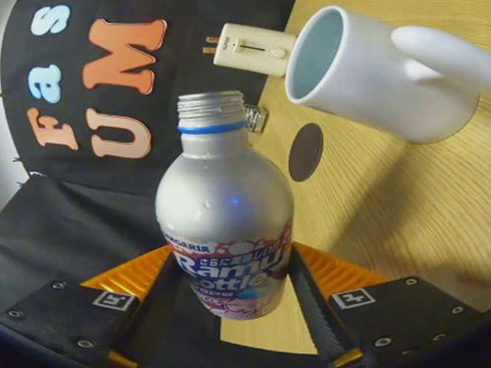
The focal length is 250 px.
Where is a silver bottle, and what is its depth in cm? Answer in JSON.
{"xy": [224, 198], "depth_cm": 9.5}
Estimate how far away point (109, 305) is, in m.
0.07
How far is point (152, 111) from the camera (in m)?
0.96
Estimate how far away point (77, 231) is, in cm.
113.0
